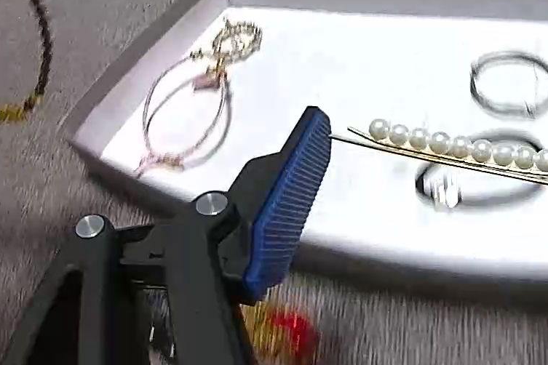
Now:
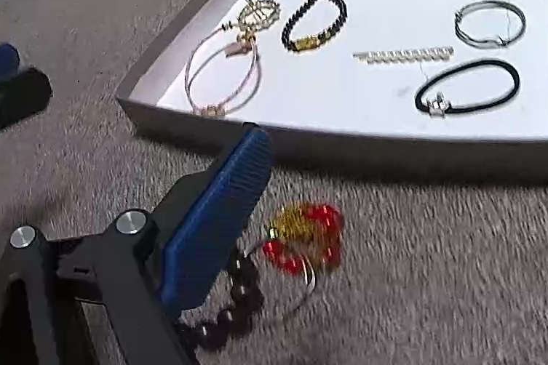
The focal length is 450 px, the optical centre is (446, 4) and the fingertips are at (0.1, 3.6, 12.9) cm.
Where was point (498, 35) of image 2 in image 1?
[524, 100]
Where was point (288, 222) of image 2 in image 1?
[252, 326]
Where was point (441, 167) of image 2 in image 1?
[445, 282]
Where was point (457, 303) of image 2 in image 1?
out of view
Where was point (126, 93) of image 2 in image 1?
[74, 128]
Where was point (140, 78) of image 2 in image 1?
[92, 110]
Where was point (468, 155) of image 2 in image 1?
[480, 272]
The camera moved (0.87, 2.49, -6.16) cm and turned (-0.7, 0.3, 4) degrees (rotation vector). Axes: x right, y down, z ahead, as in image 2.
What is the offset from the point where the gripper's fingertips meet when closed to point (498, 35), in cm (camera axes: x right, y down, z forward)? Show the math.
Same point in image 1: (524, 100)
Lens distortion: small
Corrected for the turn = (524, 100) rotated by (0.7, -0.3, -4) degrees = (528, 89)
Disparity in y = 89 - 35 = 54 px
Pixels from centre = 89 - 4 = 85 px
Depth = (focal length * move down - pixels from centre * move ahead) / disparity = (450 * 2.49 - 85 * (-6.16)) / 54 = (1120.5 - (-523.6)) / 54 = 1644.1 / 54 = 30.4 cm
Right of the camera = (x - centre x) * depth / focal length = (498 - 446) * 30.4 / 450 = 3.5 cm
Down from the camera = (y - centre y) * depth / focal length = (35 - 4) * 30.4 / 450 = 2.1 cm
Offset = (right, down, depth) - fingertips = (3.5, 2.1, 30.4) - (0.1, 3.6, 12.9) = (3.4, -1.5, 17.5) cm
Between the fingers? no
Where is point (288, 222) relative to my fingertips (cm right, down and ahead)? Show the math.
Same point in image 1: (252, 326)
Lens distortion: too large to triangulate
Depth: about 19.8 cm
Right of the camera: about -8.0 cm
Down from the camera: about 11.0 cm
Offset = (right, down, depth) - fingertips = (-8.0, 11.0, 19.8) - (0.1, 3.6, 12.9) = (-8.1, 7.4, 6.9) cm
Between the fingers? no
